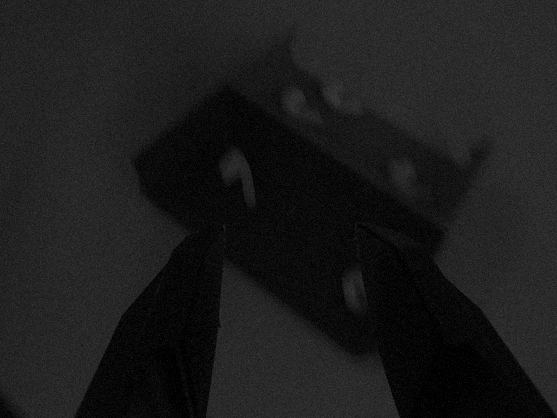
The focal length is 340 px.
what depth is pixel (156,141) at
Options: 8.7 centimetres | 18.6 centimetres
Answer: 18.6 centimetres
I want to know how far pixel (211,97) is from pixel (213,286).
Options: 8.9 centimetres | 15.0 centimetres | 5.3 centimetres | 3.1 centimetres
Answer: 15.0 centimetres
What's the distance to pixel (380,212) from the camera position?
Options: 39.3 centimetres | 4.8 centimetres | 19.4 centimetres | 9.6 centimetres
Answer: 19.4 centimetres
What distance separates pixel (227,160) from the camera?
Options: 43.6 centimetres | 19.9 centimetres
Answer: 19.9 centimetres
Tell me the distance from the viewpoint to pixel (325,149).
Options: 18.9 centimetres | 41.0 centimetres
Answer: 18.9 centimetres
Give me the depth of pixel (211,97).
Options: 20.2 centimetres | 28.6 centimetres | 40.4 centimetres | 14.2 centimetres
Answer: 20.2 centimetres
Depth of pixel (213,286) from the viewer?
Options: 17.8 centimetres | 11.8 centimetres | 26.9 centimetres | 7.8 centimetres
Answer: 7.8 centimetres
